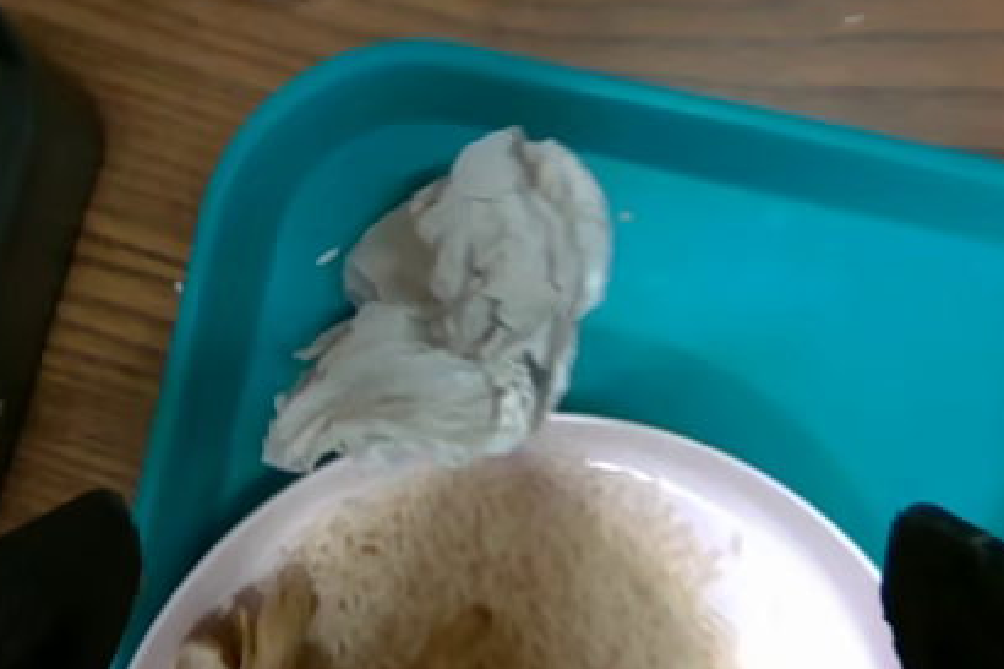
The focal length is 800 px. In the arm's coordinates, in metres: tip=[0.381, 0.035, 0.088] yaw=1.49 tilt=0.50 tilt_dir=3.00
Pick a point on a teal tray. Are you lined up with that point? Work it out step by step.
Teal tray: pixel (921, 322)
Spot straight below the gripper: (499, 449)
Error right in the image ≈ 0.100 m
Error up in the image ≈ 0.022 m
Image right, in the arm's axes = (cos(yaw), sin(yaw)) = (cos(1.49), sin(1.49)) = (0.081, 0.997)
Image up, in the arm's axes = (-sin(yaw), cos(yaw)) = (-0.997, 0.081)
Move = error right · image right + error up · image up = 0.100 · (0.081, 0.997) + 0.022 · (-0.997, 0.081) = (-0.014, 0.101) m
Goal = tip + move = (0.381, 0.035) + (-0.014, 0.101) = (0.367, 0.136) m
Distance to move = √((-0.014)² + 0.101²) = 0.102 m
Lined up (within 0.02 m)? 0.102 ≥ 0.02, so no
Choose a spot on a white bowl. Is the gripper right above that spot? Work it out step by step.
White bowl: pixel (797, 599)
Spot straight below the gripper: (499, 449)
Error right in the image ≈ 0.068 m
Error up in the image ≈ -0.041 m
Image right, in the arm's axes = (cos(yaw), sin(yaw)) = (cos(1.49), sin(1.49)) = (0.081, 0.997)
Image up, in the arm's axes = (-sin(yaw), cos(yaw)) = (-0.997, 0.081)
Move = error right · image right + error up · image up = 0.068 · (0.081, 0.997) + (-0.041) · (-0.997, 0.081) = (0.046, 0.064) m
Goal = tip + move = (0.381, 0.035) + (0.046, 0.064) = (0.427, 0.099) m
Distance to move = √(0.046² + 0.064²) = 0.079 m
Lined up (within 0.02 m)? 0.079 ≥ 0.02, so no
